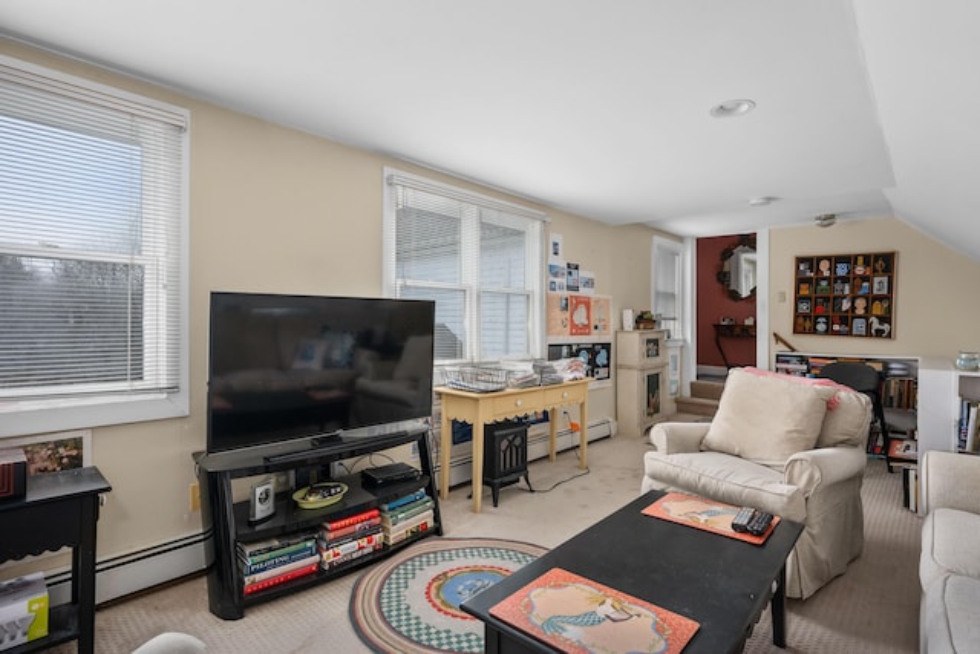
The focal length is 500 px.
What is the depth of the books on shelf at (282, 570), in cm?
214.4
